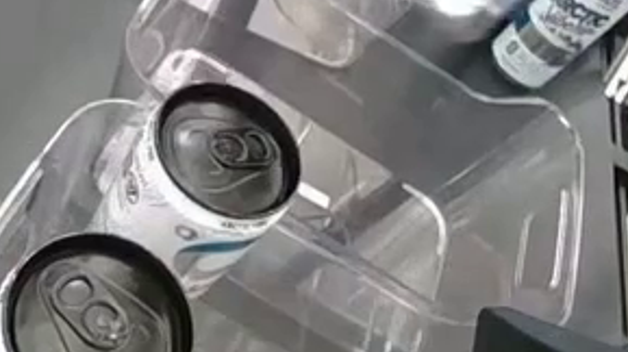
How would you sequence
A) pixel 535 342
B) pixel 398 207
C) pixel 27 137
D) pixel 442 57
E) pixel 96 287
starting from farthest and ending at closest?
pixel 442 57 > pixel 398 207 > pixel 27 137 > pixel 96 287 > pixel 535 342

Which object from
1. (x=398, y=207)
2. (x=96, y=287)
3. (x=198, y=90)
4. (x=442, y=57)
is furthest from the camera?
(x=442, y=57)

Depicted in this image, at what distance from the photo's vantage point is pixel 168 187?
0.216 metres

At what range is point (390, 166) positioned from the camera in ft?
1.718

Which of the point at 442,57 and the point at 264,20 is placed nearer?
the point at 264,20

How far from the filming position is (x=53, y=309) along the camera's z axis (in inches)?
6.96

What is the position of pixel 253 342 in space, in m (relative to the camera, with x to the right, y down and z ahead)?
(-0.035, 0.093, 0.389)

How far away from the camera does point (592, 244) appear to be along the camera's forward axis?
59.2cm

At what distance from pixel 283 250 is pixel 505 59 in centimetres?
31.3

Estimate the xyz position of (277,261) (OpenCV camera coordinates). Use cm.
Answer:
(-2.4, 5.2, 42.7)

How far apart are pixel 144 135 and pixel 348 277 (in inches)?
9.88

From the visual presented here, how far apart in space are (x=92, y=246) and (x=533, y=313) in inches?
11.11

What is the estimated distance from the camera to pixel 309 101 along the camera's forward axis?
20.40 inches

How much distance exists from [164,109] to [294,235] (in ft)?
0.745

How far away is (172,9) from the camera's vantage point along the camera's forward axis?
1.631 feet

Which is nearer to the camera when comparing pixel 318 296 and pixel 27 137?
pixel 27 137

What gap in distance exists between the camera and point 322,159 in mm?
492

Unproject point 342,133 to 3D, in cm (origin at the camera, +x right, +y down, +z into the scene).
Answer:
(1.7, -3.0, 51.7)

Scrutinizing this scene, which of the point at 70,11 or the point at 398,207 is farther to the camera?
the point at 398,207

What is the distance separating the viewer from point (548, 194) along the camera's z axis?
0.448m

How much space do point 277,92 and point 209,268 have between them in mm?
274

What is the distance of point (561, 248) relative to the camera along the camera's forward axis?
41.1 centimetres

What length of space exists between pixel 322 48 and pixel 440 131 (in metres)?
0.111
